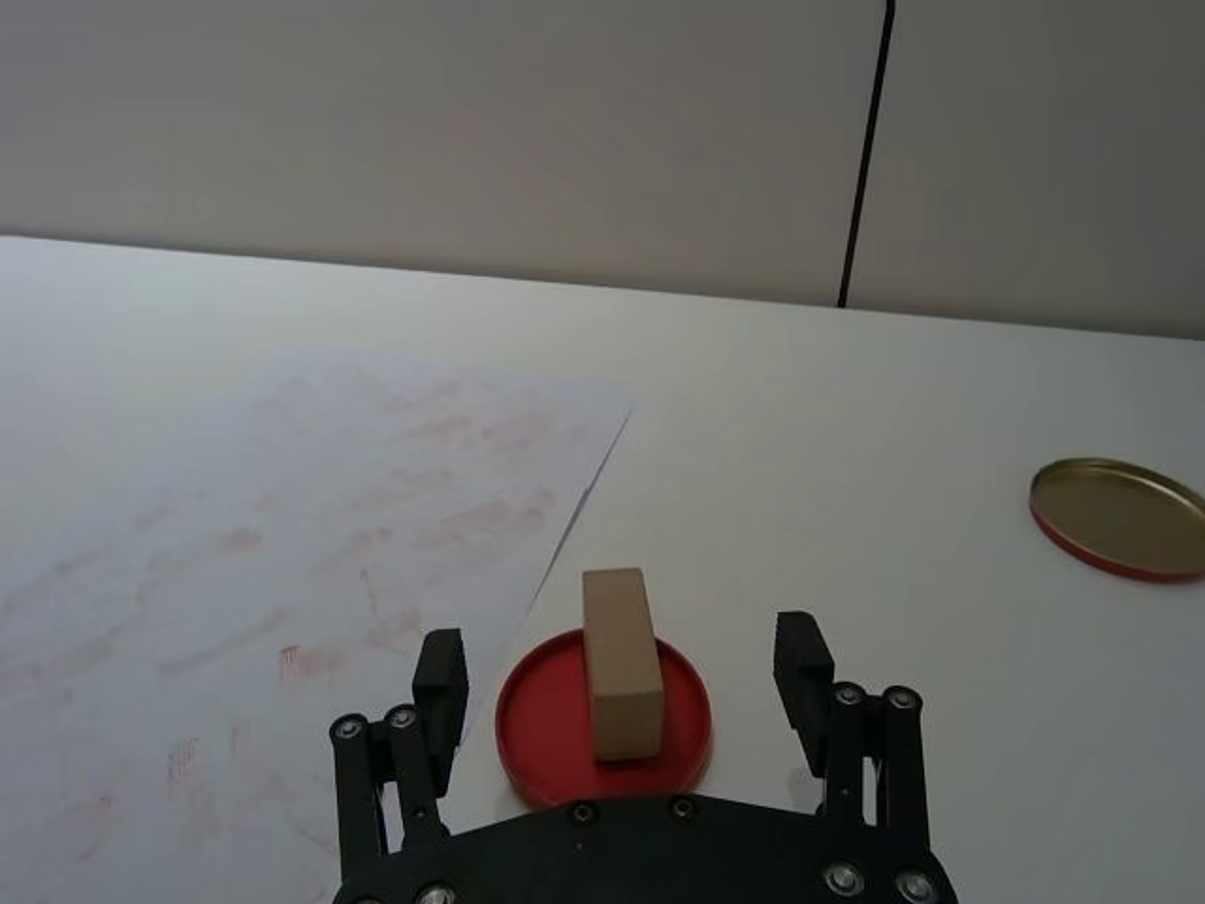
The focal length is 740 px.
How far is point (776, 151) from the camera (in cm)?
39.0
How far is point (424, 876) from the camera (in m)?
0.101
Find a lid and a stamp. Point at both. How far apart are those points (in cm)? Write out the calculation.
Lid: pixel (1117, 518), depth: about 28.3 cm
Stamp: pixel (618, 660), depth: about 19.9 cm
Offset across the image: about 19.7 cm
Depth offset = 28.3 - 19.9 = 8.4 cm
Total distance = sqrt(offset across the image^2 + depth offset^2) = sqrt(19.7^2 + 8.4^2) = 21.4 cm
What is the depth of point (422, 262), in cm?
49.0
